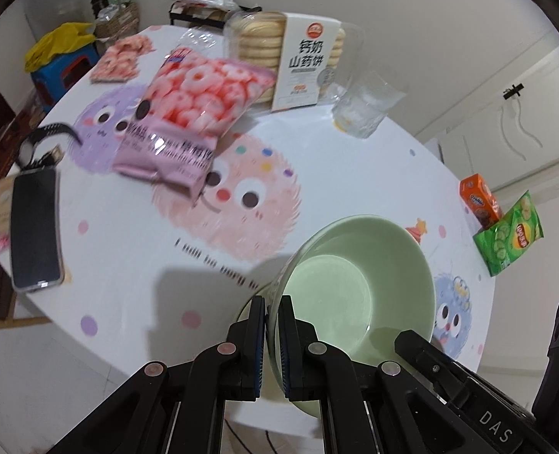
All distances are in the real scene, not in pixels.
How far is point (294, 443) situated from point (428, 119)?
3.879ft

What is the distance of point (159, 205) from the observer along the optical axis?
241 mm

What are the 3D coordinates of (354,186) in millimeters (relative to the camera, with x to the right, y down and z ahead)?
(105, -57, 318)

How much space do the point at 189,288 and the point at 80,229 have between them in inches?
6.15

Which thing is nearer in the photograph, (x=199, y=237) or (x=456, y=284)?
(x=199, y=237)

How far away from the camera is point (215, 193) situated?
0.860 ft

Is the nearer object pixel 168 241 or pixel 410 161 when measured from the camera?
pixel 168 241

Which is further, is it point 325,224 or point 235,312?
point 325,224

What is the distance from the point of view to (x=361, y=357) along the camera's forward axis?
0.150 m

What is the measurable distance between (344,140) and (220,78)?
0.697 feet

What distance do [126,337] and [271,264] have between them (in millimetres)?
184

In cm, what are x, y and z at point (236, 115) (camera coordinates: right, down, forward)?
(-4.3, -11.4, 22.0)

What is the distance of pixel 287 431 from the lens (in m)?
0.207

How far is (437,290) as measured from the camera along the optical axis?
1.045 feet

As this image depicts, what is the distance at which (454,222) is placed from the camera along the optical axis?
0.373 metres

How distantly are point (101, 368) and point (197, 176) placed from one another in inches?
9.55

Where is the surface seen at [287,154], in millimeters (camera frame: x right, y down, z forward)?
(11, -95, 302)

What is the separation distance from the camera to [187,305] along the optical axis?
0.730 feet

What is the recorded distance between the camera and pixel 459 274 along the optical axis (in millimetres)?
345

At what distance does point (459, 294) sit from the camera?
33.4 centimetres

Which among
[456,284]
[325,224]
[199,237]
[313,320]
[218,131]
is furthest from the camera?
[456,284]

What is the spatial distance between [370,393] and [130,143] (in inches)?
11.03

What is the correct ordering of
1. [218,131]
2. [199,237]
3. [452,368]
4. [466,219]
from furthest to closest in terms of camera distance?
1. [466,219]
2. [199,237]
3. [218,131]
4. [452,368]
